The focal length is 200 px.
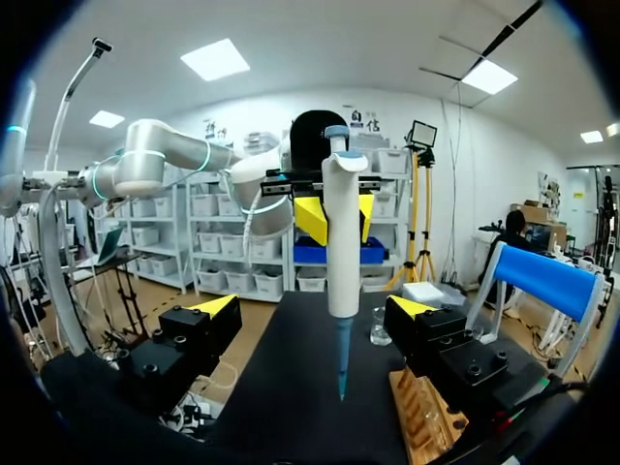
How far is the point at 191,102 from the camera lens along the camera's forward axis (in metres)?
2.218

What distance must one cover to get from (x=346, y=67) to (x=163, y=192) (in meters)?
3.031

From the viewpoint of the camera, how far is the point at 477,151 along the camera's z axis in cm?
210.3

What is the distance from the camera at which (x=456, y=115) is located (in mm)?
2065

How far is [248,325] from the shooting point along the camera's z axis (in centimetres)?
164.9

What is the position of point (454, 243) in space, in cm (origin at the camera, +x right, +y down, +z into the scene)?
(189.1, 23.5, 227.2)

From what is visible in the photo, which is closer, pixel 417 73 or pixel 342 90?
pixel 417 73

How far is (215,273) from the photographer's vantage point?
78.81 inches

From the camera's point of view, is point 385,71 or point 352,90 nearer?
point 385,71

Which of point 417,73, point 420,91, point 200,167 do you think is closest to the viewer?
point 200,167

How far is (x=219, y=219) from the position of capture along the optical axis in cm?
199.7

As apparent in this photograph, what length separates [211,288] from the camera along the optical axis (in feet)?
6.777

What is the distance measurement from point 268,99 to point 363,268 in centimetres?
246.4

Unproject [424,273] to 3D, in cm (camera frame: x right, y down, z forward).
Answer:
(118.6, 50.9, 192.2)

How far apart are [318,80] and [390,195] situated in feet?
5.550

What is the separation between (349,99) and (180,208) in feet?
8.640

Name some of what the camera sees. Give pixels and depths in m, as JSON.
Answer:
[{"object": "pipette", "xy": [344, 243], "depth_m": 0.138}]

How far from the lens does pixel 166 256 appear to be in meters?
2.448
